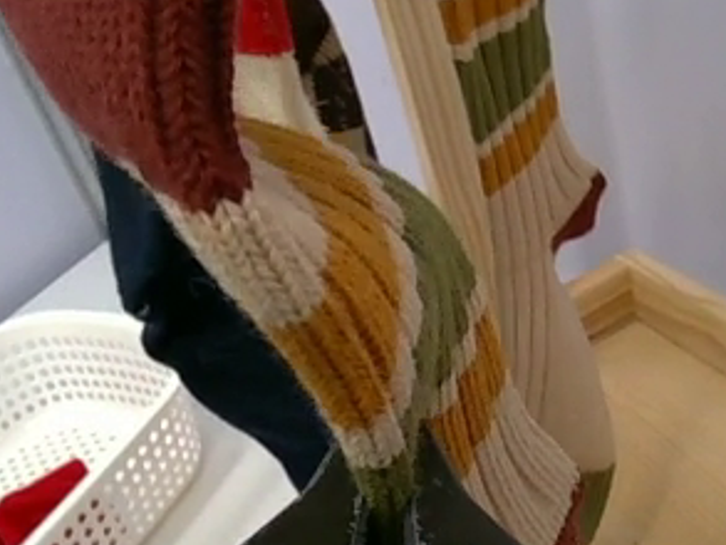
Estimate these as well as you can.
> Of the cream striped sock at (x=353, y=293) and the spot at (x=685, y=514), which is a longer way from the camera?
The spot at (x=685, y=514)
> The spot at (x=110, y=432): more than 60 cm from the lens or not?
Yes
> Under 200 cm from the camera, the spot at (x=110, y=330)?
Yes
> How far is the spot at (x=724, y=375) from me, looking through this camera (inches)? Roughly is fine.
23 in
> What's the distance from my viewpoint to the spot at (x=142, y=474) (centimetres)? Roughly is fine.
60 cm
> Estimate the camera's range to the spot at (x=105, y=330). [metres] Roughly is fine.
0.72 m
